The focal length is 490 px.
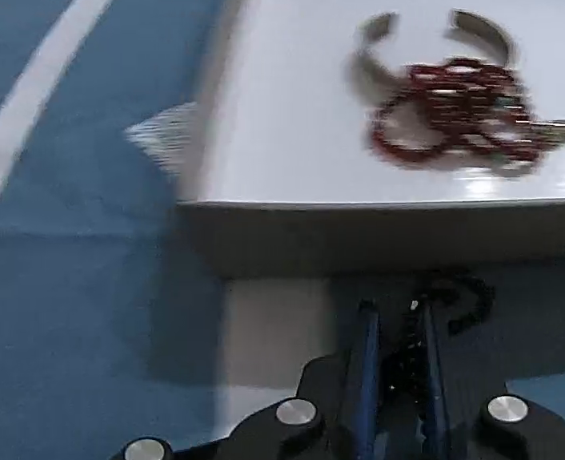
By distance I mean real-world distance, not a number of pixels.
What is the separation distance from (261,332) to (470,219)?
6.4 centimetres

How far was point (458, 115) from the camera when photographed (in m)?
0.159

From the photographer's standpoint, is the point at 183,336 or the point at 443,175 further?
the point at 443,175

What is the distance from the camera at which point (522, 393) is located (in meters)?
0.115

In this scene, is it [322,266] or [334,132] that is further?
[334,132]

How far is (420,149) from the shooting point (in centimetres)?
16.0

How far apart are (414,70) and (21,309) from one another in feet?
0.533

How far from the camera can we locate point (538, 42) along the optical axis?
198 millimetres

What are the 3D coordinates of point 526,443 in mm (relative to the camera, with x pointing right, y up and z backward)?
(36, -34, -65)

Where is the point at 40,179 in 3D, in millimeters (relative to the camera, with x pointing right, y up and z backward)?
(-97, 18, -178)

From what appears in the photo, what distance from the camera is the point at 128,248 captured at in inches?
6.13

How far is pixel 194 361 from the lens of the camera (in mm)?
132

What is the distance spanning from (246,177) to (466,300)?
8.1 cm

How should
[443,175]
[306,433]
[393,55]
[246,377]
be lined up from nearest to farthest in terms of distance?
[306,433] < [246,377] < [443,175] < [393,55]

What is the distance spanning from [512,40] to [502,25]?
0.097 feet

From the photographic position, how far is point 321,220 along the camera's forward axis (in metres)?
0.117

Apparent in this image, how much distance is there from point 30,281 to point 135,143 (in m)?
0.066

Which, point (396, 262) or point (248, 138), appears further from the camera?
point (248, 138)

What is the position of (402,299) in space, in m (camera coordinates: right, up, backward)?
(0.033, -0.020, -0.135)

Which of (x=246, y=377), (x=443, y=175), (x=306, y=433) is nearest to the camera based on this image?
(x=306, y=433)

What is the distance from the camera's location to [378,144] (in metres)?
0.165

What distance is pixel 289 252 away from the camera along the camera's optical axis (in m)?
0.130

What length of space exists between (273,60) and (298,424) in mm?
160
